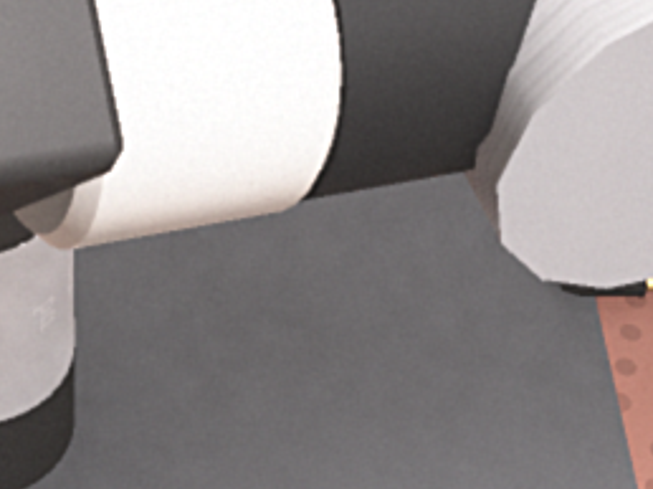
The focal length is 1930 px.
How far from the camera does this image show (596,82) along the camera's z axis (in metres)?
0.318

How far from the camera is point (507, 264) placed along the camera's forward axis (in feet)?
2.240

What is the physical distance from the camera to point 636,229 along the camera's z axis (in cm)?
35.3

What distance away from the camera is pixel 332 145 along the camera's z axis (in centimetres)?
31.7

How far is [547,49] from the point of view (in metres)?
0.320
